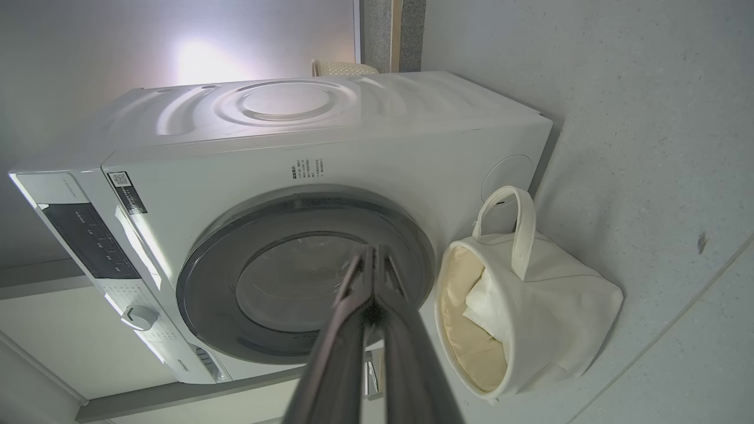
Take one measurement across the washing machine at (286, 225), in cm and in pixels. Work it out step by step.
True size ~ 63.5 cm
Endpoints: (276, 80), (296, 366)
Apparent size = sqrt((296 - 276)**2 + (366 - 80)**2) = 287 px
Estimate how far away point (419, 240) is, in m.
0.516
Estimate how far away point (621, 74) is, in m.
0.422
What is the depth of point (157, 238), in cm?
43.1
